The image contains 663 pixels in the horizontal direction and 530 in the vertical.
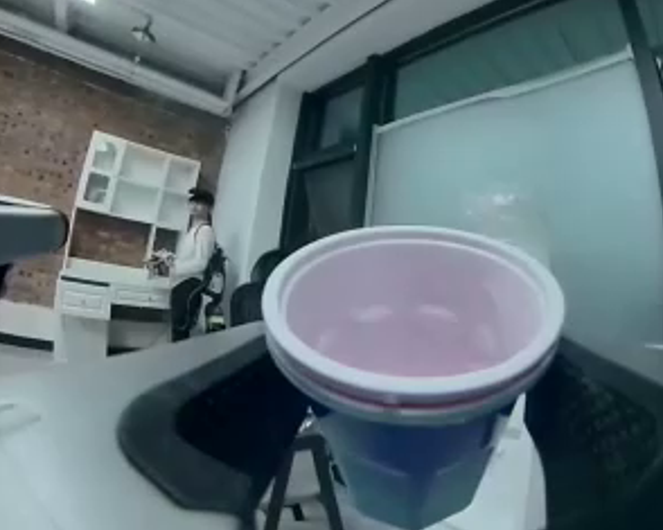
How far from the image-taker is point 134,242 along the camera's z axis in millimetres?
3109

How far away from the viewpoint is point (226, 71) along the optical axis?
10.099 feet

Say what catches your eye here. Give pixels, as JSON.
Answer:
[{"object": "cup", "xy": [416, 355]}]

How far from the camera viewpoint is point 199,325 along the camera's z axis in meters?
2.619

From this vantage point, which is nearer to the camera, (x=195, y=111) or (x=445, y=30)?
(x=445, y=30)

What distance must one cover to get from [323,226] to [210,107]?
5.836 feet

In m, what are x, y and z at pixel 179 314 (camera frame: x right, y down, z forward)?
(-1.079, 0.379, 2.513)

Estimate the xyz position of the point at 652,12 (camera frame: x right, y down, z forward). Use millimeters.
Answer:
(1383, -1029, 774)

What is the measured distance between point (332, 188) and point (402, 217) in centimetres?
79.0

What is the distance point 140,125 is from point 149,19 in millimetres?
1169

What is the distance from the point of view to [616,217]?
39.29 inches

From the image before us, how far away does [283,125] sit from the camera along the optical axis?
2.735m

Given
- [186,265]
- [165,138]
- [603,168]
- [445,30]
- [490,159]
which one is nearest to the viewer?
[603,168]

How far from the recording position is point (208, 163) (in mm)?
3400

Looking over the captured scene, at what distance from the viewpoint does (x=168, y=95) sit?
306.9 cm

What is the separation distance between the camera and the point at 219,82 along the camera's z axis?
329.9cm

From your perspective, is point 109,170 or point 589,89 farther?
point 109,170

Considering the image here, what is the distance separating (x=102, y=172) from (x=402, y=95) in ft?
8.487
